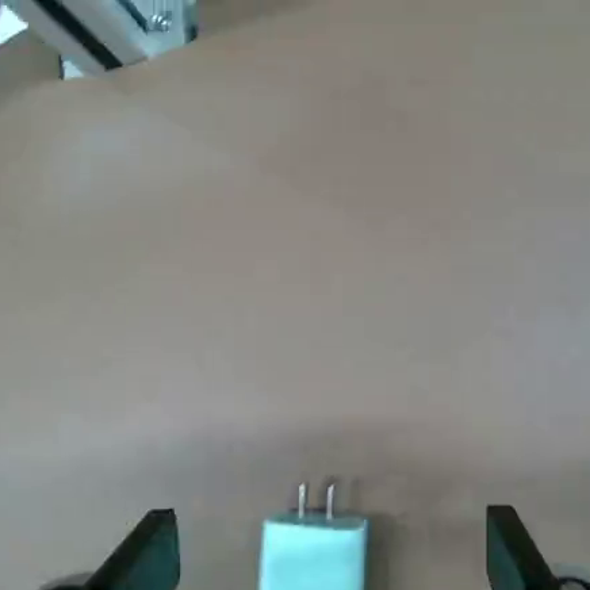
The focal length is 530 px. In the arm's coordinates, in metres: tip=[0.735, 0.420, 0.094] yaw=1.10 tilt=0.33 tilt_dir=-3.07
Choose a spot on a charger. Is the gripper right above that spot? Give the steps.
Charger: at (314, 548)
Where the gripper would land: (380, 478)
Error right in the image ≈ -0.024 m
Error up in the image ≈ -0.026 m
Image right, in the arm's axes = (cos(yaw), sin(yaw)) = (cos(1.10), sin(1.10)) = (0.454, 0.891)
Image up, in the arm's axes = (-sin(yaw), cos(yaw)) = (-0.891, 0.454)
Move = error right * image right + error up * image up = -0.024 * (0.454, 0.891) + (-0.026) * (-0.891, 0.454) = (0.012, -0.033) m
Target = tip + move = (0.735, 0.420) + (0.012, -0.033) = (0.747, 0.387) m
Distance to move = sqrt(0.012^2 + (-0.033)^2) = 0.035 m
Lined up (within 0.02 m)? 0.035 >= 0.02, so no
